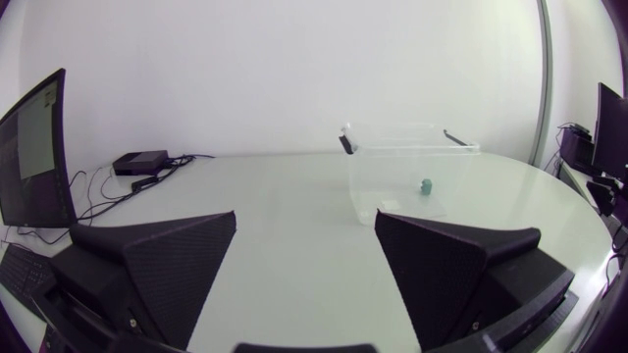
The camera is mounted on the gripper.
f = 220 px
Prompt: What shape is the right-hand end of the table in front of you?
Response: The right-hand end of the table is rounded.

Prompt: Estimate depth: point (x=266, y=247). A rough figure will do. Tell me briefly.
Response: The camera is separated from point (x=266, y=247) by 15 in.

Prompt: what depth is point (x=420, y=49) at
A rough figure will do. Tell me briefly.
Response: Point (x=420, y=49) has a depth from the camera of 27 in.

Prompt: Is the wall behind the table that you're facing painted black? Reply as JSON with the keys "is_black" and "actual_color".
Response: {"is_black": false, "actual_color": "white"}

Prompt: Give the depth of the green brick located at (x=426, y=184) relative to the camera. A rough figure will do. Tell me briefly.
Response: In camera coordinates, the green brick located at (x=426, y=184) has a depth of 17 in.

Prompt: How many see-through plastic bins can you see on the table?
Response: I can see one see-through plastic bin on the table.

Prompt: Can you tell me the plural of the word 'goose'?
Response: Geese

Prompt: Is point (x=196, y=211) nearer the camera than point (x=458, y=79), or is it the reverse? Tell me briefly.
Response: Between point (x=196, y=211) and point (x=458, y=79), the one closer to the camera is point (x=196, y=211).

